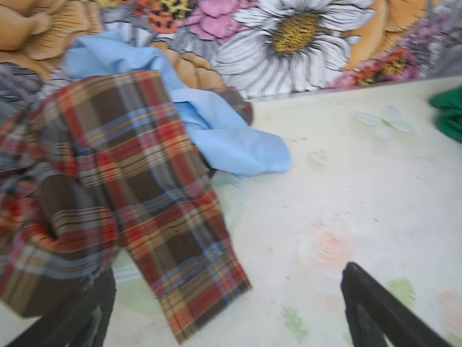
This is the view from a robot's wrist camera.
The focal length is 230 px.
- What is the forward (approach-axis) distance from the jaw tips to the light blue cloth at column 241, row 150 in inches?
= 10.3
- Is the light blue cloth positioned to the left or right of the gripper in this frame?
= right
